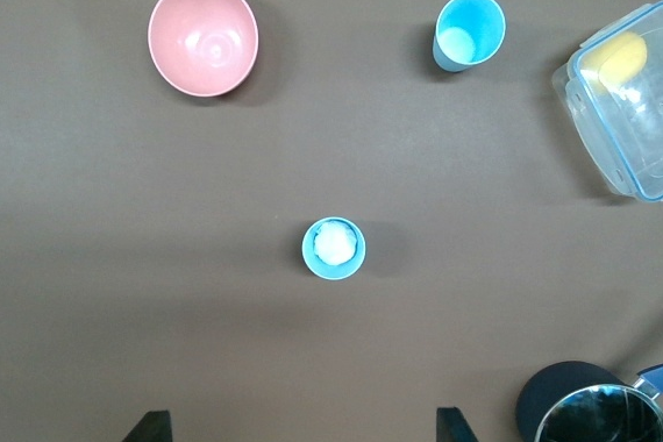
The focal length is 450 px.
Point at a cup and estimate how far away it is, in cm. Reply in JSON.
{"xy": [470, 25], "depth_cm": 55.5}
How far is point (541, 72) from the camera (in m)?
0.572
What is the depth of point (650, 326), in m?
0.621
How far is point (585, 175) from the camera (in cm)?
59.0
